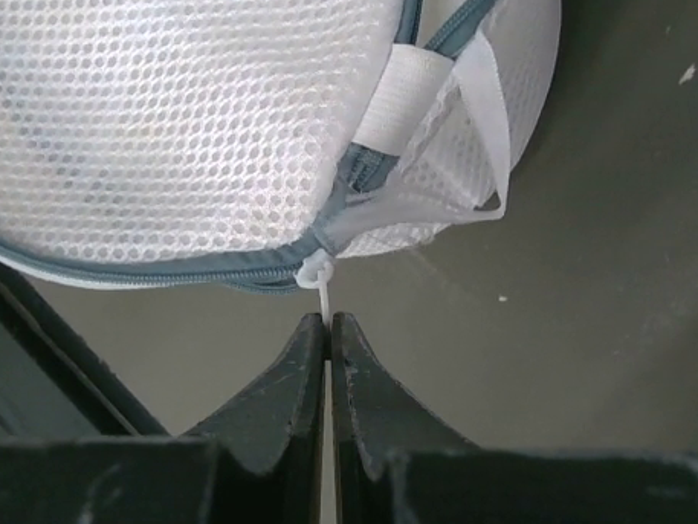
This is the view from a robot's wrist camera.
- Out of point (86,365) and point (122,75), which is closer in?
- Point (122,75) is closest.
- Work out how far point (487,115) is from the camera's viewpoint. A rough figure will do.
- Close to 13 cm.
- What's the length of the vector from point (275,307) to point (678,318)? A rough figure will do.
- Roughly 18 cm.
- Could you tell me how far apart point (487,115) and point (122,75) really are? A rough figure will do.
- About 9 cm, straight-line.
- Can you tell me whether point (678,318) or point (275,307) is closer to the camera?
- Point (678,318), I think.
